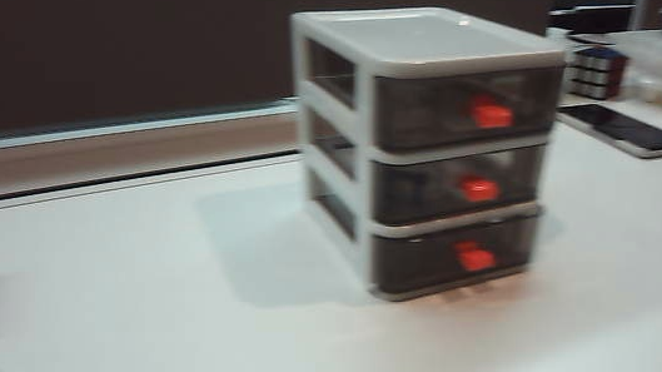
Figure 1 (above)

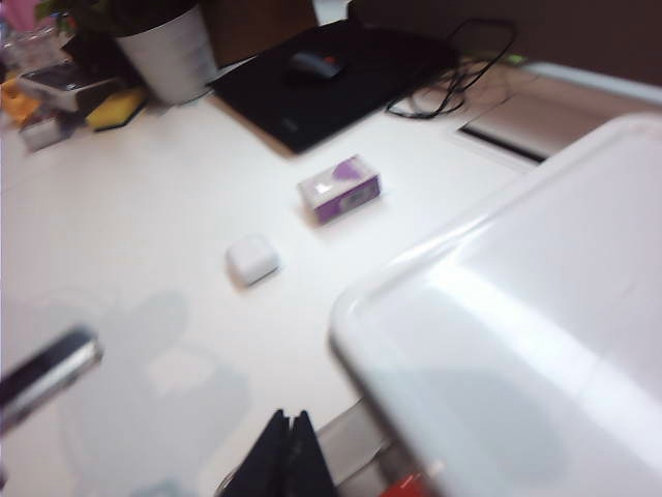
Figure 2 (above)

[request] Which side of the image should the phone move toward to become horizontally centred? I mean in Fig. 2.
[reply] right
